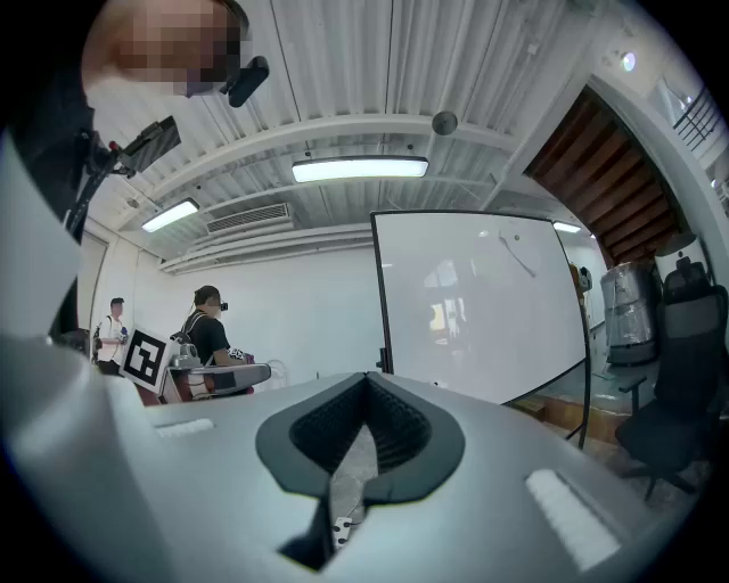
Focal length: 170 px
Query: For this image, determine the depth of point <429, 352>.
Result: 58 cm
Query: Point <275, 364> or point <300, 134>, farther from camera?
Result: point <275, 364>
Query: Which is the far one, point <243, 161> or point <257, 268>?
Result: point <257, 268>
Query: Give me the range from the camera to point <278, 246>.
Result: 232 cm
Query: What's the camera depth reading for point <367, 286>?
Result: 247 cm
